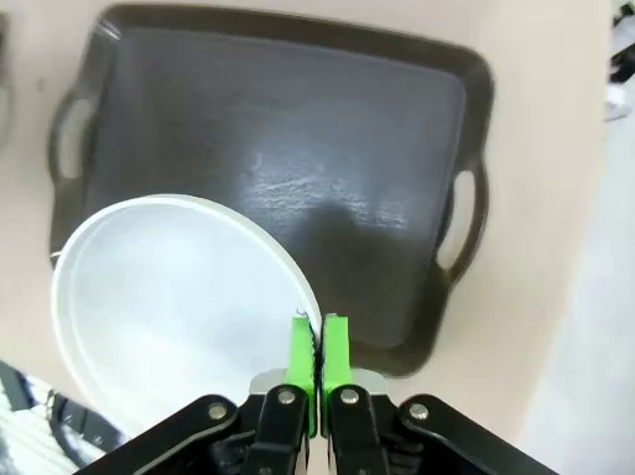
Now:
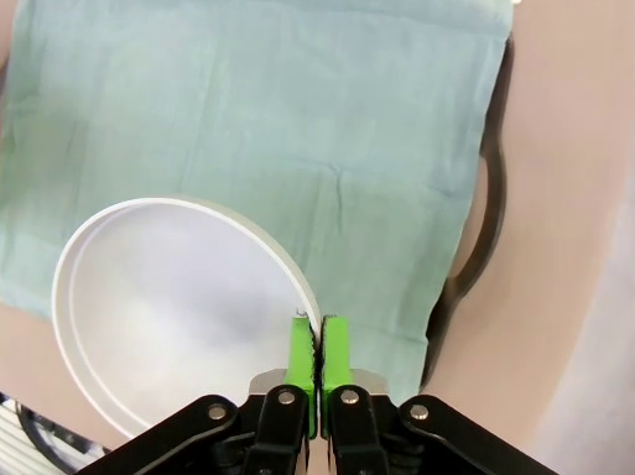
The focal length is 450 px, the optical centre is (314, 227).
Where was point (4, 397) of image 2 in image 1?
[34, 402]
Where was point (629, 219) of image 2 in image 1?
[625, 249]
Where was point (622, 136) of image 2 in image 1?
[587, 156]
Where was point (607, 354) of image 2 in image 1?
[607, 379]
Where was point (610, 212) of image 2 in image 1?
[580, 218]
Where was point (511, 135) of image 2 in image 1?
[494, 157]
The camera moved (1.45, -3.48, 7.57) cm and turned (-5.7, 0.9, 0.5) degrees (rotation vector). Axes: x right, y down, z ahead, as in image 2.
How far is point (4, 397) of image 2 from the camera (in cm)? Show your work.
Same point in image 1: (34, 402)
Lens distortion: too large to triangulate
Depth ≈ 57.8 cm
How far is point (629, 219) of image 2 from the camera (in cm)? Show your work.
Same point in image 1: (625, 249)
Lens distortion: too large to triangulate
Depth ≈ 112.4 cm
